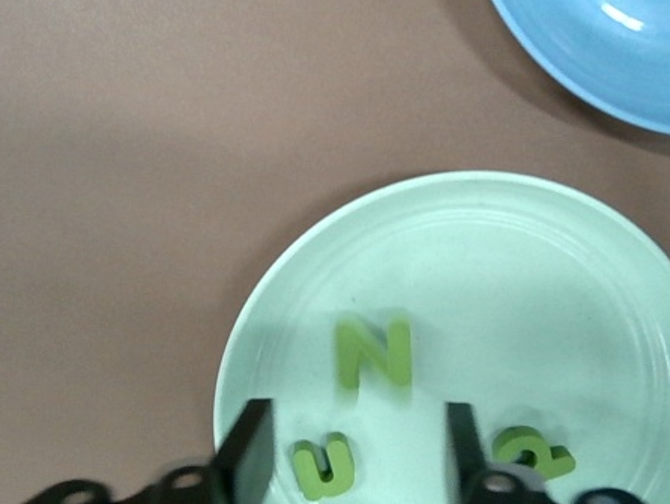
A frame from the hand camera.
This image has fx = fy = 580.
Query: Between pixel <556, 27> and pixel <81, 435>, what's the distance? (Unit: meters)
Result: 0.256
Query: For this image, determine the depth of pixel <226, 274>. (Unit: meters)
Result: 0.247
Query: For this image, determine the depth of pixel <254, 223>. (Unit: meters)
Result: 0.242
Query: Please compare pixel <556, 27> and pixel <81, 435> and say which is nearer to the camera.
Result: pixel <556, 27>
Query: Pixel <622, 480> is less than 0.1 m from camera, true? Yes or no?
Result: no
